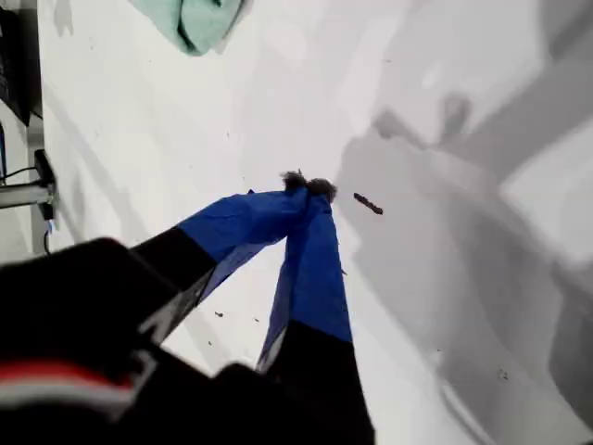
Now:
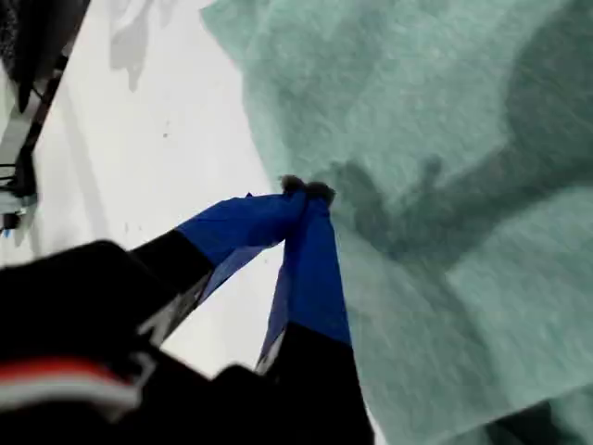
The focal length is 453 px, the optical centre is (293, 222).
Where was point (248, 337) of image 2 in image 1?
[153, 83]
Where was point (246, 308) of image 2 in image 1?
[145, 65]
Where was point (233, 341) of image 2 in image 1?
[148, 98]
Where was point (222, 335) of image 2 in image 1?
[144, 101]
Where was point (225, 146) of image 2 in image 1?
out of view
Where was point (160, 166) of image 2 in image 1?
[92, 37]
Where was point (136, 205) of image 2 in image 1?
[91, 82]
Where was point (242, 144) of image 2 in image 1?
out of view
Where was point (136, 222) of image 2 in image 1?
[94, 94]
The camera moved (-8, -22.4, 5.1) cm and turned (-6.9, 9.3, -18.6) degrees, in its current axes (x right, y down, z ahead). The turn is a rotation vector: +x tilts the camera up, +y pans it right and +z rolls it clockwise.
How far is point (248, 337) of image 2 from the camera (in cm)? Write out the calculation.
Match in image 1: (153, 83)
Lens distortion: small
Corrected for the turn = (153, 83) rotated by (6.9, -9.3, 18.6) degrees = (127, -44)
Disparity in y = -44 - 337 = -381 px
Pixels from centre = -44 - 222 = -266 px
Depth = (focal length * move down - pixels from centre * move ahead) / disparity = (453 * (-22.4) - (-266) * 5.1) / (-381) = (-10147.2 - (-1356.6)) / (-381) = -8790.6 / (-381) = 23.1 cm
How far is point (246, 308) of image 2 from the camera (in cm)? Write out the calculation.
Match in image 1: (145, 65)
Lens distortion: small
Corrected for the turn = (145, 65) rotated by (6.9, -9.3, 18.6) degrees = (124, -68)
Disparity in y = -68 - 308 = -376 px
Pixels from centre = -68 - 222 = -290 px
Depth = (focal length * move down - pixels from centre * move ahead) / disparity = (453 * (-22.4) - (-290) * 5.1) / (-376) = (-10147.2 - (-1479)) / (-376) = -8668.2 / (-376) = 23.1 cm
